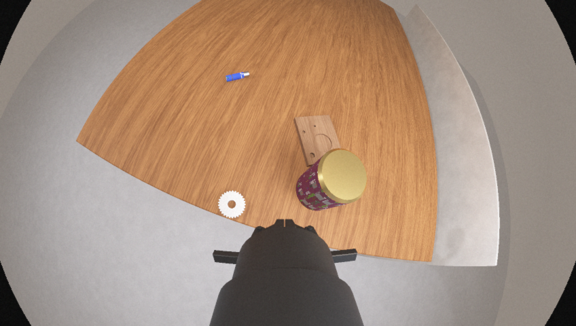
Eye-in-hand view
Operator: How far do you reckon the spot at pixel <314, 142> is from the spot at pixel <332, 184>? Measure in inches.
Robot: ~6 inches
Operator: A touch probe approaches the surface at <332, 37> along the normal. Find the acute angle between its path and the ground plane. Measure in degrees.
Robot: ~90 deg
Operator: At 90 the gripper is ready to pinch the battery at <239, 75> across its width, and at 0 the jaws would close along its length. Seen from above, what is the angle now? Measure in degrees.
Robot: ~23 deg
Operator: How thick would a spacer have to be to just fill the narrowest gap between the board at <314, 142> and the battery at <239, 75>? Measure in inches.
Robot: ~5 inches
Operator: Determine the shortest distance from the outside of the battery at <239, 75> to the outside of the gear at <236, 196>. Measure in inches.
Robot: ~9 inches
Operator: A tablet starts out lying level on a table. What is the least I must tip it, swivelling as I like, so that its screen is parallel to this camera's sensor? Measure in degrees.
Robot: ~23 deg
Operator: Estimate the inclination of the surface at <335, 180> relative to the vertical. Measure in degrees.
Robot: ~90 deg
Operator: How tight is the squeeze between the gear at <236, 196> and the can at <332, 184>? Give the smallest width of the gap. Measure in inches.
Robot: ~3 inches
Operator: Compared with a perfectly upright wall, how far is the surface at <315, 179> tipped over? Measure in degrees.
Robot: ~1 deg
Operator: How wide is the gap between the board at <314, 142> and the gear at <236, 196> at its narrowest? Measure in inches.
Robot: ~5 inches
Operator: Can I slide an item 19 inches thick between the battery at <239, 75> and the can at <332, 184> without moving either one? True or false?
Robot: false
